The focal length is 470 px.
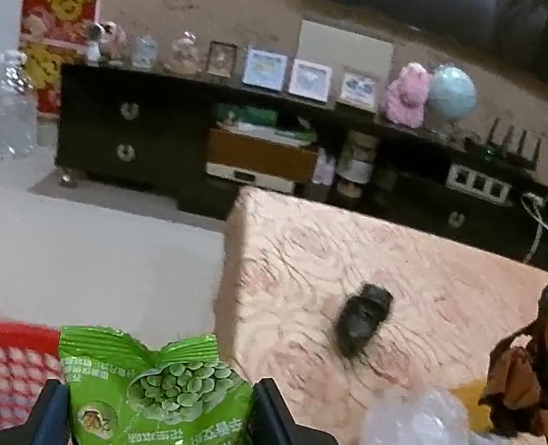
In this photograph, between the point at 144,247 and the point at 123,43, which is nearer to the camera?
the point at 144,247

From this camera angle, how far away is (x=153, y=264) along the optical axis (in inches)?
48.24

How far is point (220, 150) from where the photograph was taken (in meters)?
1.53

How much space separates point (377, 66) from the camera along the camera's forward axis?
1.77 m

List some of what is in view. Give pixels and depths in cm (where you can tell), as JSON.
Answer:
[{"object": "clear plastic bag", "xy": [422, 441]}, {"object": "green snack packet", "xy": [156, 418], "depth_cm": 10.8}]

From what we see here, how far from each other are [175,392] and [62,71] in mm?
1482

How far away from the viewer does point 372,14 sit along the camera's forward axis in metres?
1.71

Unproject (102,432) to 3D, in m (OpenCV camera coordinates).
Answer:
(-0.040, 0.051, 0.100)

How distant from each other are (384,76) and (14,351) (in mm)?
1776

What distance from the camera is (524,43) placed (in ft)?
5.39

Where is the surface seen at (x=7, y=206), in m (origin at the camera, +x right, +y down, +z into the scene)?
(-0.831, -0.066, 1.318)

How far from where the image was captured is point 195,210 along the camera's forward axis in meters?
1.57

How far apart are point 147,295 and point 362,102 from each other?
908 mm

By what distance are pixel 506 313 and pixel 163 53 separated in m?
1.31

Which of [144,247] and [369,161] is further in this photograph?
[369,161]

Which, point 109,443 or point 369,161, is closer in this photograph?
point 109,443

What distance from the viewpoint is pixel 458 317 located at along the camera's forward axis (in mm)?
561

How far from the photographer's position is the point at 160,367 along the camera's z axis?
0.397ft
